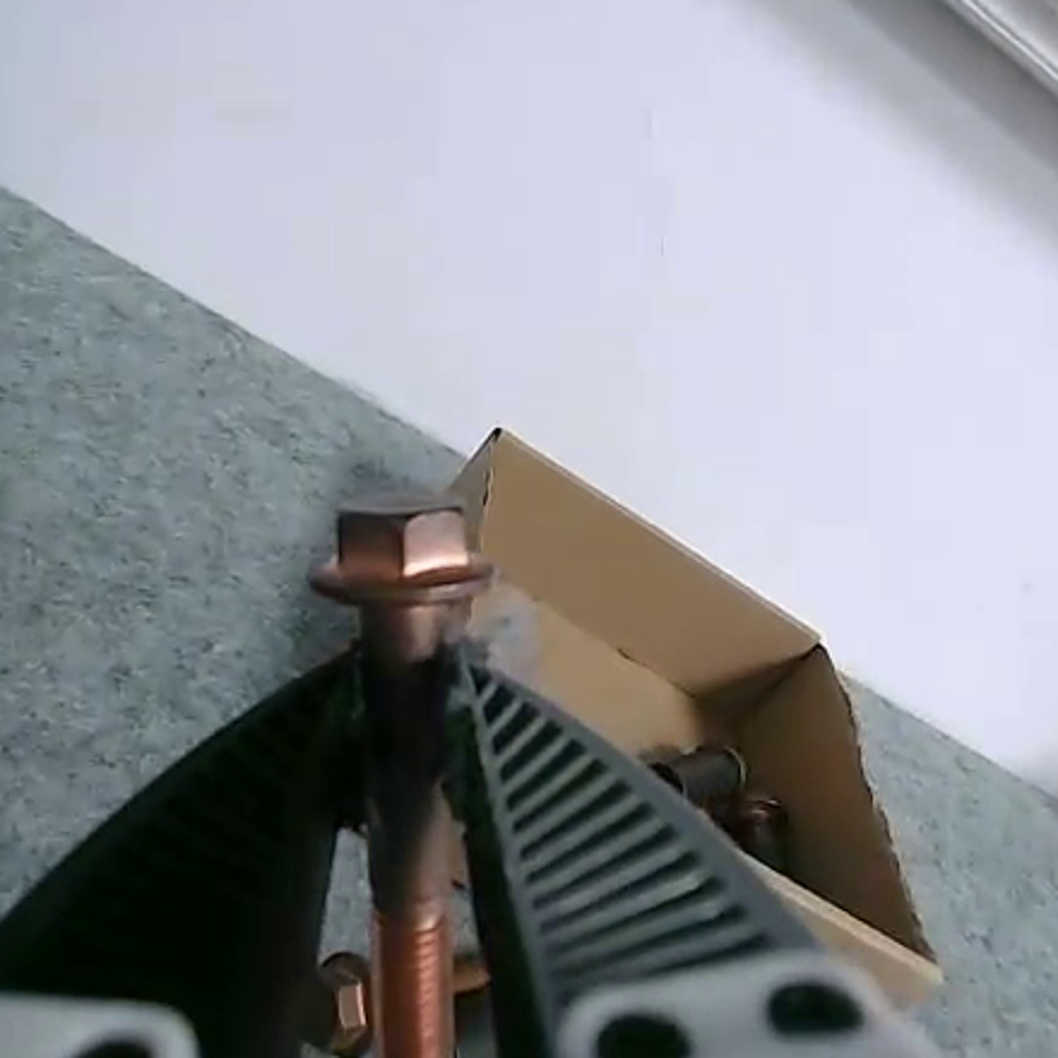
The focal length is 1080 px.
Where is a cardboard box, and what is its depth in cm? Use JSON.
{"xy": [650, 643], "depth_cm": 40.5}
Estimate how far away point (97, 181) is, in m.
0.411
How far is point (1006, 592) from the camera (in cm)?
50.0
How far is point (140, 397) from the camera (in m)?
0.363
